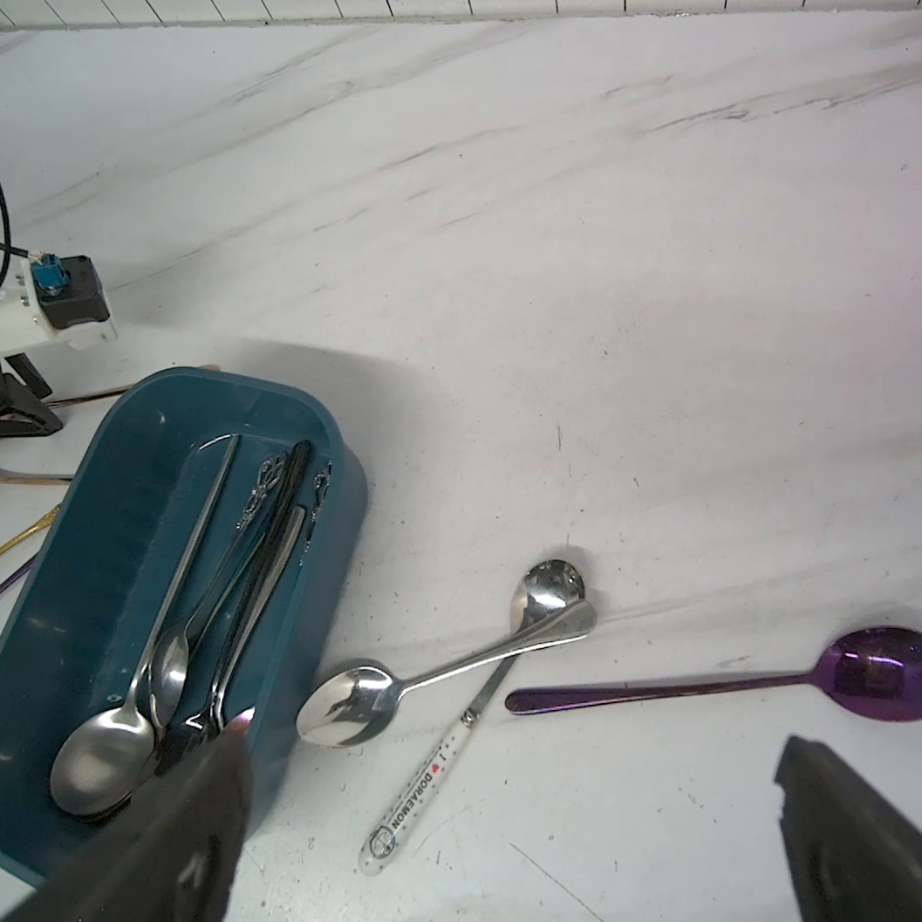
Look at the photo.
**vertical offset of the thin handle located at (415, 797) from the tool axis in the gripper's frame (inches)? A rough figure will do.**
The gripper's vertical error to the thin handle located at (415, 797), expressed in its own frame, is 8 in down.

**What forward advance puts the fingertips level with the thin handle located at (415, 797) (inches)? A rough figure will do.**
5 in along the approach axis.

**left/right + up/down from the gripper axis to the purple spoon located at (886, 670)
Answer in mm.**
You'd move 169 mm to the right and 117 mm down.

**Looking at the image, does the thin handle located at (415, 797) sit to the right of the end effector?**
No.

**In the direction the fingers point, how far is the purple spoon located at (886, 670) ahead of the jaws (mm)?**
Around 132 mm to go.

